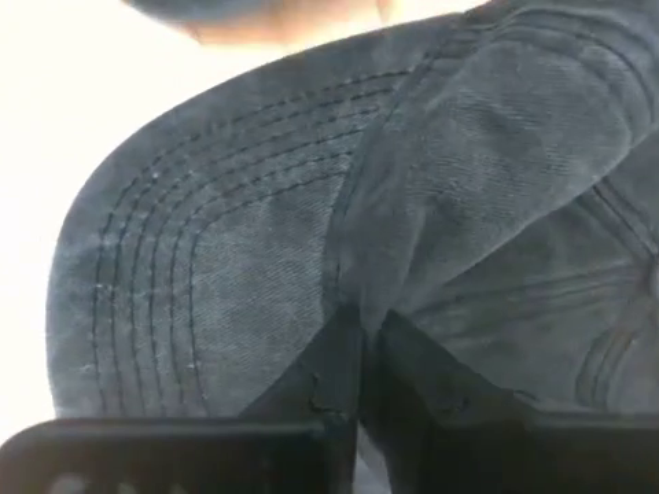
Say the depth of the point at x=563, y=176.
10.8 centimetres
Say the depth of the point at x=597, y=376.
13.5 centimetres
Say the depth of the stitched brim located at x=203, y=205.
11.1 centimetres
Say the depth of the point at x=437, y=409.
6.2 centimetres
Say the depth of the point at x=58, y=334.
11.3 centimetres
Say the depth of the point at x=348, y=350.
7.9 centimetres
